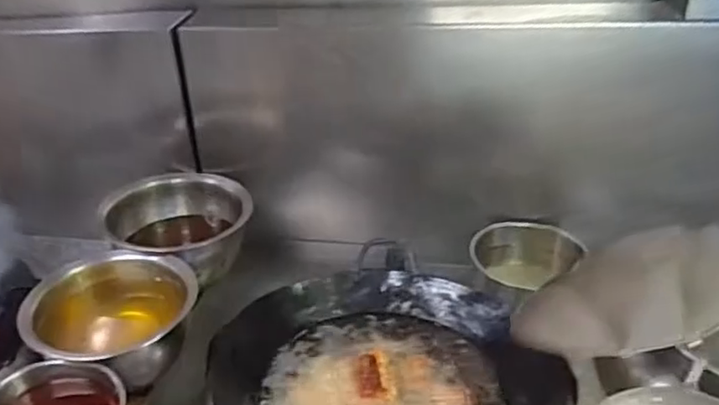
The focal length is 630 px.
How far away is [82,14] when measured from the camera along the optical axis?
143.2 centimetres

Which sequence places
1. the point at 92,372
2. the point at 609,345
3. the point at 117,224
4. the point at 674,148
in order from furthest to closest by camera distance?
the point at 674,148
the point at 117,224
the point at 92,372
the point at 609,345

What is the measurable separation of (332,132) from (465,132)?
279 mm

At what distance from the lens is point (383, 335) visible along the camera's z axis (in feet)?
3.070

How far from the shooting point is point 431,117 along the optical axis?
137.5 centimetres

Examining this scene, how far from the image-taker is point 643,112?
4.378 feet

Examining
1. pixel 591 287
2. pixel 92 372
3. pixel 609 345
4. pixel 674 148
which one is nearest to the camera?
pixel 609 345

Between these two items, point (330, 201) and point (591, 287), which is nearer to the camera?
point (591, 287)

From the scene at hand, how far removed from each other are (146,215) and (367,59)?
56.0cm

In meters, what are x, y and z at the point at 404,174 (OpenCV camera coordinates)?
(0.094, -0.058, 1.408)

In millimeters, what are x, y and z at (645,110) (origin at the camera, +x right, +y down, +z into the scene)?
(554, -176, 1330)

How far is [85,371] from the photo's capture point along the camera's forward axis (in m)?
0.807

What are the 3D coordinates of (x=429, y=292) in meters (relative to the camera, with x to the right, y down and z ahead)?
(0.106, 0.141, 0.984)

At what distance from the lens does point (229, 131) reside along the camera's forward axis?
50.76 inches

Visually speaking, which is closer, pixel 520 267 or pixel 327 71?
pixel 520 267

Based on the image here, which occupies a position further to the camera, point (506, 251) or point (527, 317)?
point (506, 251)

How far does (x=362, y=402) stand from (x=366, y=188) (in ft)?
2.183

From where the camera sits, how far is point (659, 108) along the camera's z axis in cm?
131.0

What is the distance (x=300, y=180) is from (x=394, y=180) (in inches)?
8.16

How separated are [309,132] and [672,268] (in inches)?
34.83

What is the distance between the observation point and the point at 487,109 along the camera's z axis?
4.417 feet

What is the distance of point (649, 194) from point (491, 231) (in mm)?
367

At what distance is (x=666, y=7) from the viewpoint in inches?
46.09
